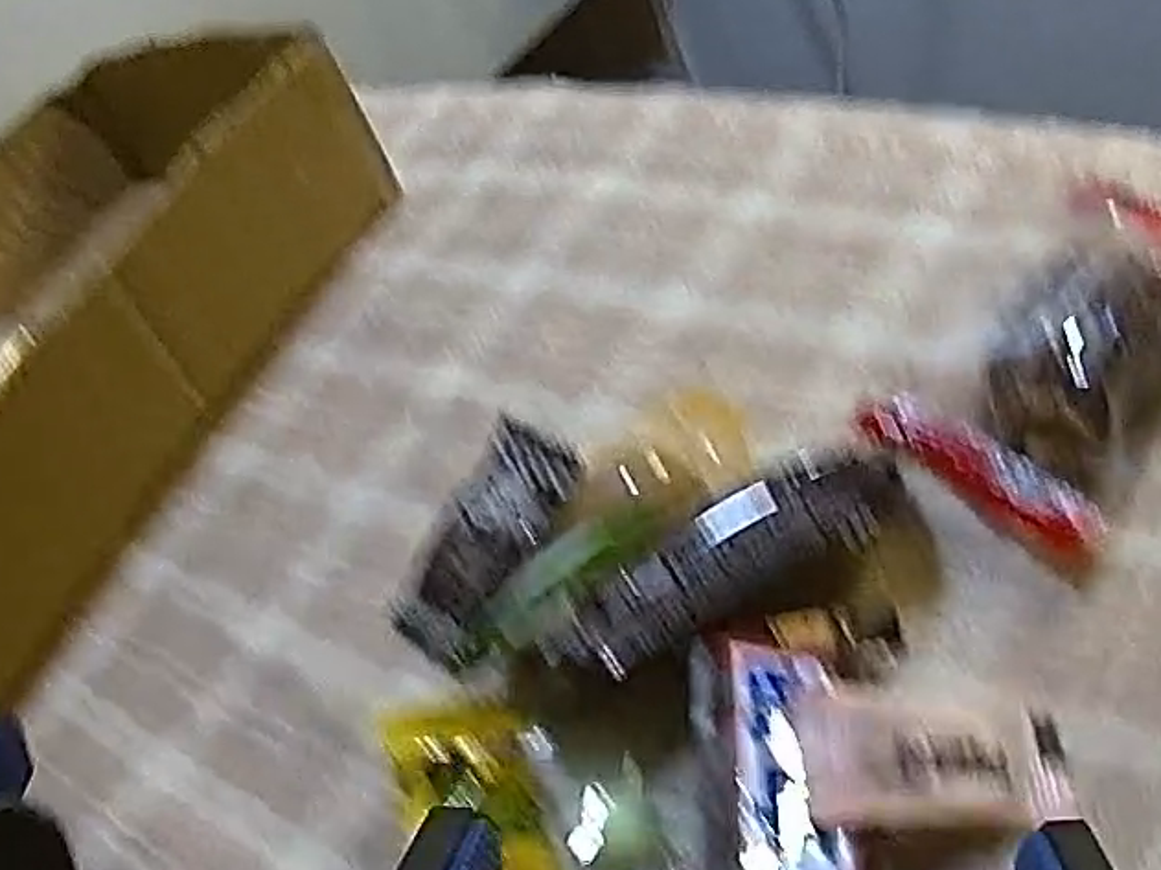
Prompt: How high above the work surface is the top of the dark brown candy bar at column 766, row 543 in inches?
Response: Its top is 1.1 inches up.

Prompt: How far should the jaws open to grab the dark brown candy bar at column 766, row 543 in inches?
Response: 0.7 inches or so.

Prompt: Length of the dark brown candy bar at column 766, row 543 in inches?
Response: 2.6 inches, roughly.

